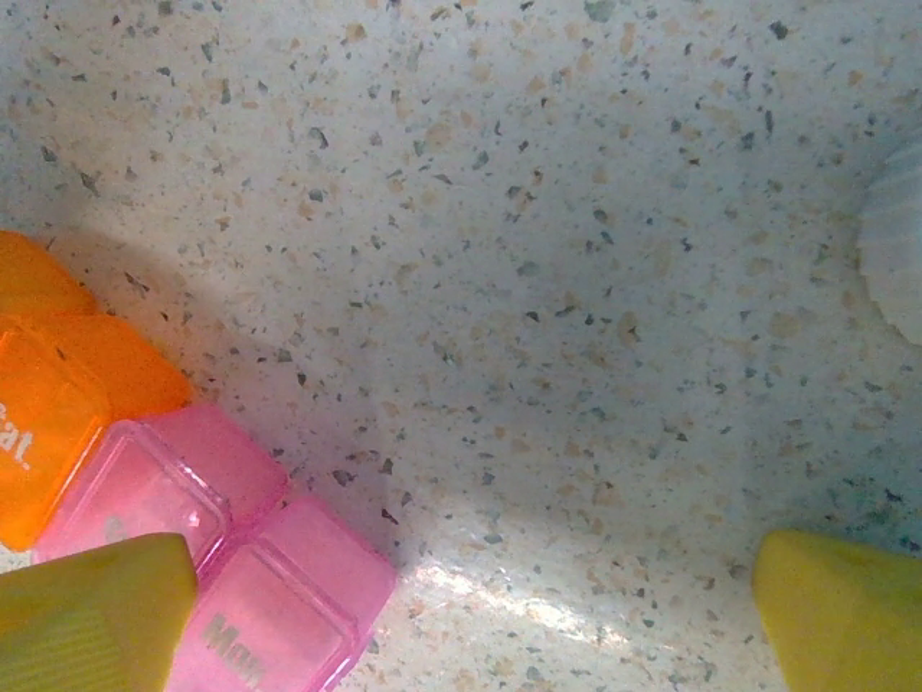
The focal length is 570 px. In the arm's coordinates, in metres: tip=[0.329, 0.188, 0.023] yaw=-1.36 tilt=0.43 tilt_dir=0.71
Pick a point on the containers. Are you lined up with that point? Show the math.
Containers: at (159, 483)
Spot straight below the gripper: (486, 530)
Offset right in the image ≈ -0.054 m
Offset up in the image ≈ 0.012 m
Image right, in the arm's axes = (cos(yaw), sin(yaw)) = (cos(-1.36), sin(-1.36)) = (0.209, -0.978)
Image up, in the arm's axes = (-sin(yaw), cos(yaw)) = (0.978, 0.209)
Move = offset right × image right + offset up × image up = -0.054 × (0.209, -0.978) + 0.012 × (0.978, 0.209) = (0.000, 0.055) m
Target = tip + move = (0.329, 0.188) + (0.000, 0.055) = (0.329, 0.243) m
Length of the move = √(0.000² + 0.055²) = 0.055 m
Lined up (within 0.02 m)? 0.055 ≥ 0.02, so no
